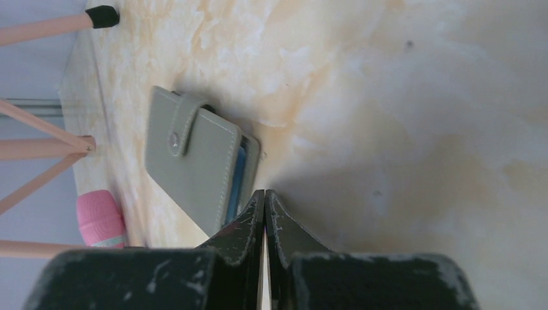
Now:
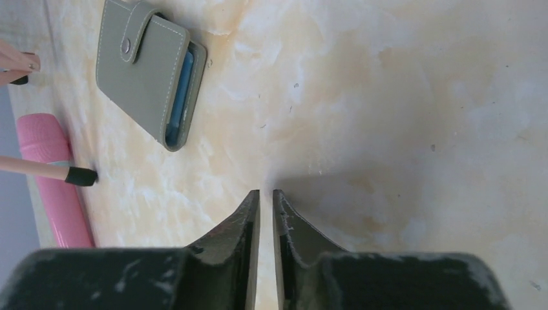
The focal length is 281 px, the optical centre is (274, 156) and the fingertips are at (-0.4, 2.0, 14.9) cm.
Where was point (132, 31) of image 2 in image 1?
[179, 125]
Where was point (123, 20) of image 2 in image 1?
[170, 114]
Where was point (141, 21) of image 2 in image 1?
[188, 115]
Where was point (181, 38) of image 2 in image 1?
[232, 136]
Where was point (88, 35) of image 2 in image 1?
[136, 117]
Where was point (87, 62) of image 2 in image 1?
[136, 141]
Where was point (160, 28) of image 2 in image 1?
[208, 123]
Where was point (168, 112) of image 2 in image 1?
[222, 212]
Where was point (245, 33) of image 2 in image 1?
[305, 127]
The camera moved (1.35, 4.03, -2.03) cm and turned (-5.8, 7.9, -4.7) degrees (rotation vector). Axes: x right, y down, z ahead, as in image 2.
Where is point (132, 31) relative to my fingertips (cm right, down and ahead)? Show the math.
Match in image 1: (179, 125)
Lens distortion: small
Without the rotation = (179, 125) rotated by (5.8, -7.9, 4.7) degrees = (136, 83)
Shift in y = 83 - 31 = 52 px
Pixels from centre = 83 - 156 = -73 px
Depth = (focal length · move down - pixels from centre · move ahead) / shift = (281 · 4.03 - (-73) · (-2.03)) / 52 = (1132.43 - 148.19) / 52 = 984.24 / 52 = 18.9 cm
Right of the camera ≈ -9.7 cm
Down from the camera ≈ -8.6 cm
From the fingertips = (right, down, depth) - fingertips = (-9.7, -8.6, 18.9) - (-0.4, 2.0, 14.9) = (-9.3, -10.6, 4.0) cm
If I closed now, would that point be between the fingertips? no
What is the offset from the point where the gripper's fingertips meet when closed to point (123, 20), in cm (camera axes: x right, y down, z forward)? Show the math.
Match in image 1: (170, 114)
Lens distortion: small
Without the rotation = (170, 114) rotated by (5.8, -7.9, 4.7) degrees = (126, 70)
Shift in y = 70 - 20 = 50 px
Pixels from centre = 70 - 156 = -86 px
Depth = (focal length · move down - pixels from centre · move ahead) / shift = (281 · 4.03 - (-86) · (-2.03)) / 50 = (1132.43 - 174.58) / 50 = 957.85 / 50 = 19.2 cm
Right of the camera ≈ -10.5 cm
Down from the camera ≈ -9.4 cm
From the fingertips = (right, down, depth) - fingertips = (-10.5, -9.4, 19.2) - (-0.4, 2.0, 14.9) = (-10.1, -11.4, 4.3) cm
If I closed now, would that point be between the fingertips? no
